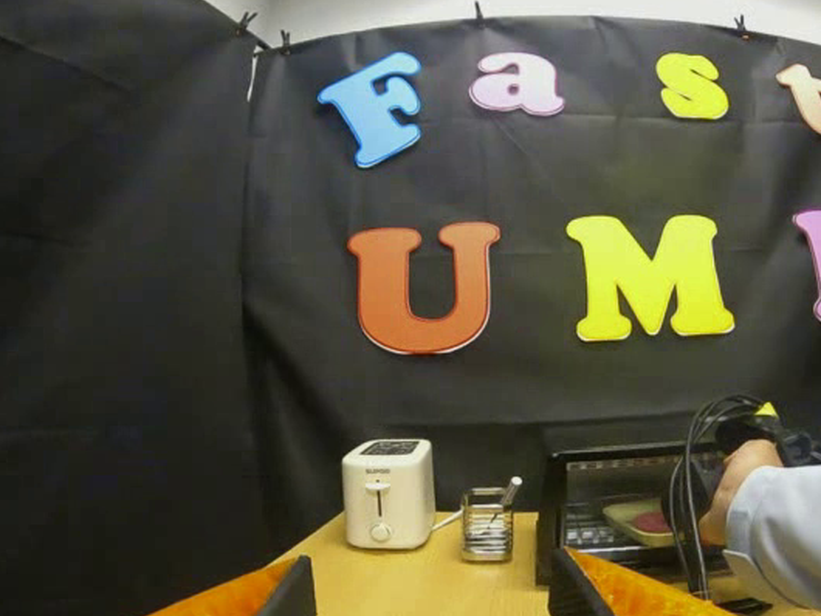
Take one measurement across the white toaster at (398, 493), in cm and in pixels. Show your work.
Actual span ≈ 12.9 cm
Edges: (344, 493), (434, 493)
Span in the image = 434 − 344 = 90 px
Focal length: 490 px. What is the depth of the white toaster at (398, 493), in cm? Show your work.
Depth = focal length × actual span ÷ span in the image = 490 × 12.9 ÷ 90 = 70.2 cm
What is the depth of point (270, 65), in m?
1.050
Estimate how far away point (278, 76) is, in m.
1.055
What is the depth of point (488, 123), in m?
1.024
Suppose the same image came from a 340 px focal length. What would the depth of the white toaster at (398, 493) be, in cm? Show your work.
Depth = focal length × actual span ÷ span in the image = 340 × 12.9 ÷ 90 = 48.7 cm
